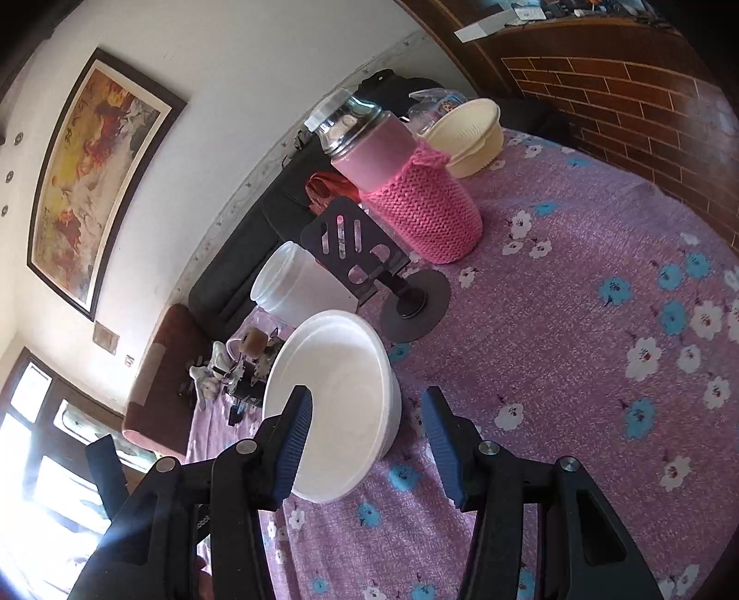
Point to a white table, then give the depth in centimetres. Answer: I can't spot any white table.
Locate the pink flask and estimate the distance from the camera (centimetres). Answer: (407, 185), 20 centimeters
Pixel (159, 244) vs pixel (282, 185): is the first one nearer the camera? (Y/N) Answer: N
Locate a black phone stand with one point. Answer: (370, 259)
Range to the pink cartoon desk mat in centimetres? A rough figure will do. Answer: I can't spot any pink cartoon desk mat.
